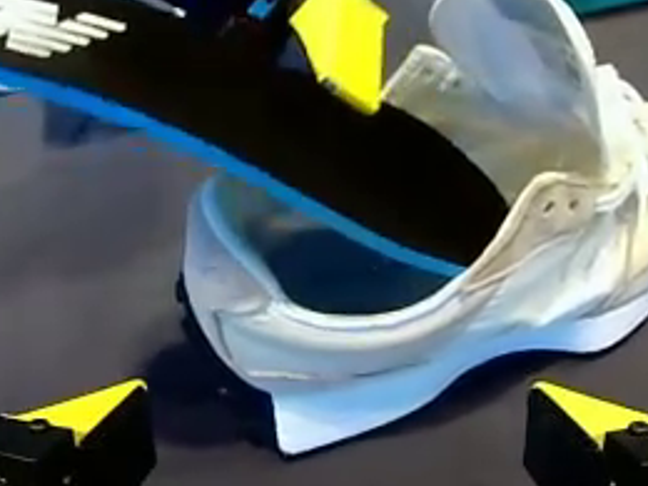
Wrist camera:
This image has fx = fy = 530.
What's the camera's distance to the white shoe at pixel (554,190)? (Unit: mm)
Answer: 160 millimetres.
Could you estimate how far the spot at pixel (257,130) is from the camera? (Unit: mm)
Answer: 127 millimetres.
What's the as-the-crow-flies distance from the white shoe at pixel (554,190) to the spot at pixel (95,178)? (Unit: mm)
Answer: 322 millimetres.
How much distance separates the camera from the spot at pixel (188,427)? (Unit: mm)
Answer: 240 millimetres.
